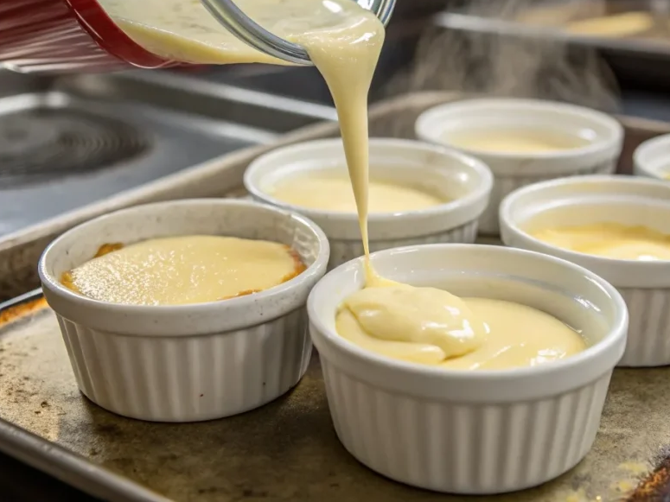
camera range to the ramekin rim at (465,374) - 39.2 cm
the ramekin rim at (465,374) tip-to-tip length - 9.0 cm
